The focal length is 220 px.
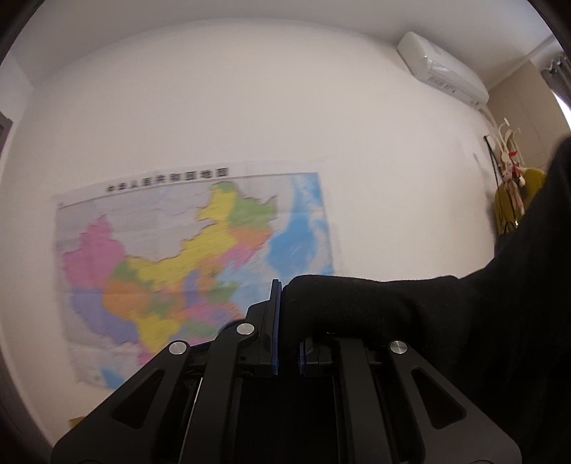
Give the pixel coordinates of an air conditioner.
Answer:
(442, 69)

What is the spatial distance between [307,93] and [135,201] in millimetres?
645

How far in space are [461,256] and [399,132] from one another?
1.803 ft

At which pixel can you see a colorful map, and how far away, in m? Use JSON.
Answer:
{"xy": [186, 263], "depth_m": 0.506}

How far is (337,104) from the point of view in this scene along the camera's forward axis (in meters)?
0.67

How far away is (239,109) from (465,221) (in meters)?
0.97

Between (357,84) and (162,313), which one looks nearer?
(162,313)

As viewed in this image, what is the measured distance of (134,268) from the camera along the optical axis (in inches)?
19.05

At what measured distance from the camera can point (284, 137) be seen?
603mm

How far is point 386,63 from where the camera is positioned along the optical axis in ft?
2.64

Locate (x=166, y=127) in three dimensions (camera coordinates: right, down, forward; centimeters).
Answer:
(-35.3, -31.2, 54.4)

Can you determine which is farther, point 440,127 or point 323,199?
point 440,127

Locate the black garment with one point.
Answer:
[445, 321]

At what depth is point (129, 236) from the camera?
1.599 ft

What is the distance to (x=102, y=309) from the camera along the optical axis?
1.401 feet

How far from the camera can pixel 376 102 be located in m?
0.71

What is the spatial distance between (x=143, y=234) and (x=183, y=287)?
0.17 m

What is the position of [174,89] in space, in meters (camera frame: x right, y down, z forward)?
(-0.371, -0.484, 0.570)

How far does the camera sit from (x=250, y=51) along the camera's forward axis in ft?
2.14

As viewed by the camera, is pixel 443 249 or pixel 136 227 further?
pixel 443 249
